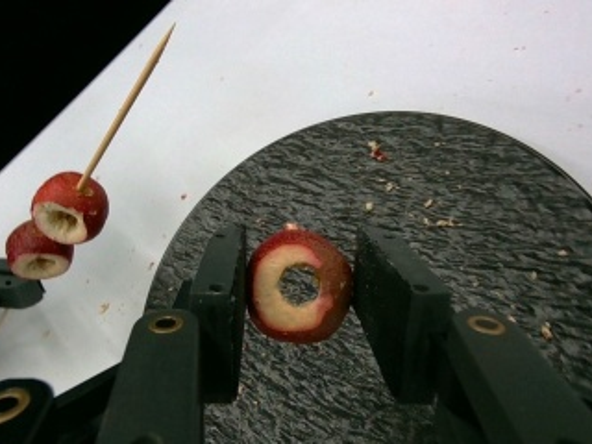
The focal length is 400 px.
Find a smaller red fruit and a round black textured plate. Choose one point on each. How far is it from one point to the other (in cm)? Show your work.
Smaller red fruit: at (37, 256), depth ≈ 18.7 cm
Round black textured plate: at (505, 228), depth ≈ 16.6 cm
Difference in the image plane ≈ 20.7 cm
Depth difference = 18.7 - 16.6 = 2.1 cm
Total distance = √(difference in the image plane² + depth difference²) = √(20.7² + 2.1²) = 20.8 cm
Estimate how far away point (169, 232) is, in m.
0.27
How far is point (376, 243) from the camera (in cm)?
9.0
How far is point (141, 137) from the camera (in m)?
0.35
